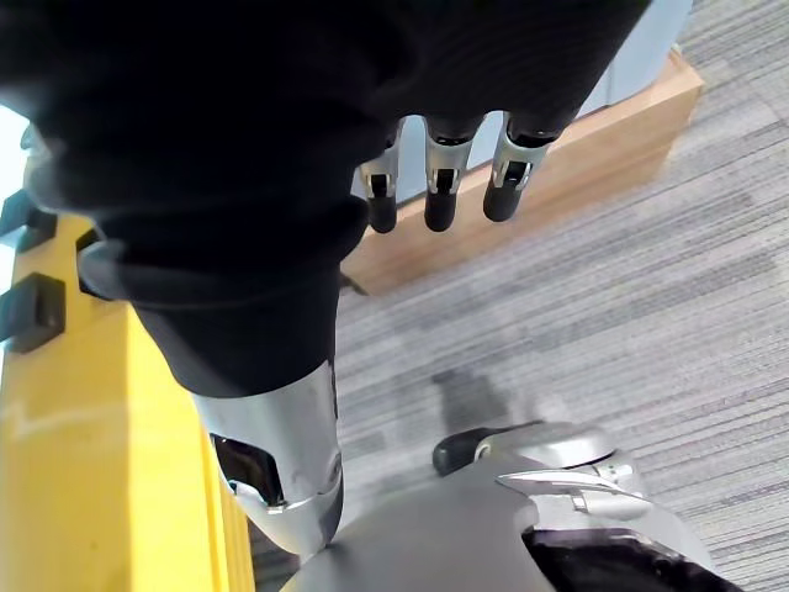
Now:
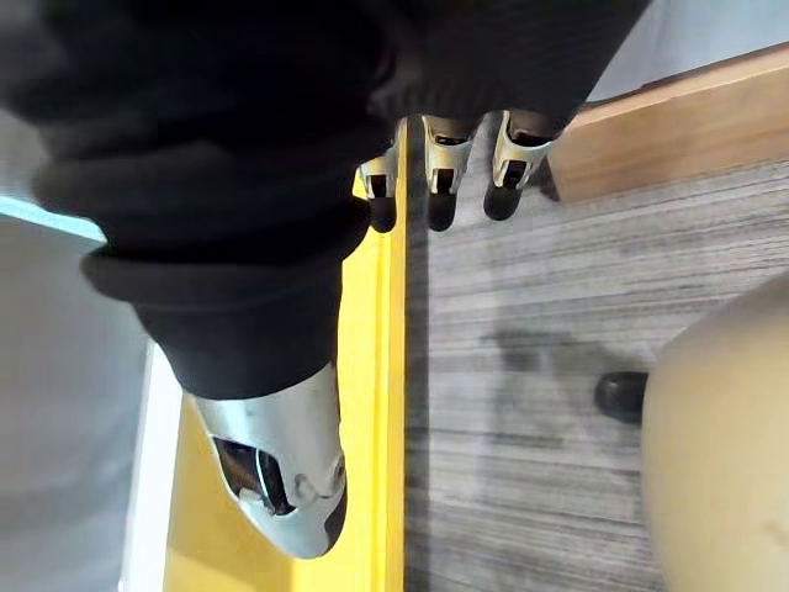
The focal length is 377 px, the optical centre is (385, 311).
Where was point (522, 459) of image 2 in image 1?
hidden
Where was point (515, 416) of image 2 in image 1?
[375, 499]
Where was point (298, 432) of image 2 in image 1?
on the gripper
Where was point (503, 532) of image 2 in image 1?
out of view
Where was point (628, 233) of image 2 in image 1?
[423, 313]
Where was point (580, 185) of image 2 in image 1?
[377, 281]
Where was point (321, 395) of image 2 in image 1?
on the gripper
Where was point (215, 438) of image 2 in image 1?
on the gripper
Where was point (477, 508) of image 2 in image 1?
out of view
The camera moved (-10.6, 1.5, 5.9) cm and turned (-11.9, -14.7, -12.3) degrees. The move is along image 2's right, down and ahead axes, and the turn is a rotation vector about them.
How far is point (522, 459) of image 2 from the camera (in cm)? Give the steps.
Same point in image 1: hidden, so can't triangulate
Estimated depth ≈ 56.4 cm
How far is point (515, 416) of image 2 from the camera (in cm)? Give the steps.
Same point in image 1: (375, 499)
Lens distortion: small
Without the rotation = (375, 499) rotated by (11.9, 14.7, 12.3) degrees = (440, 415)
Shift in x = 440 - 515 = -75 px
Pixels from centre = 440 - 385 = 55 px
Depth = (focal length × move right - pixels from centre × move ahead) / shift = (377 × (-10.6) - 55 × 5.9) / (-75) = (-3996.2 - 324.5) / (-75) = -4320.7 / (-75) = 57.6 cm
